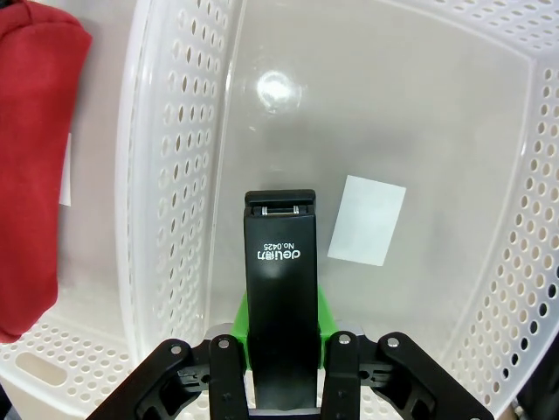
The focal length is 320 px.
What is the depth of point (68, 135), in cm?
16.9
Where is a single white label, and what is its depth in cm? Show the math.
Location: (368, 219)
Endpoints: (356, 261), (377, 181)
Size in pixels = √((377 − 356)² + (261 − 181)²) = 83 px
Real size ≈ 4.9 cm
Distance from the camera = focal length × real size ÷ size in pixels = 320 × 4.9 ÷ 83 = 18.9 cm
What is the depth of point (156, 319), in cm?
13.0
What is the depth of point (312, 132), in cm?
16.5
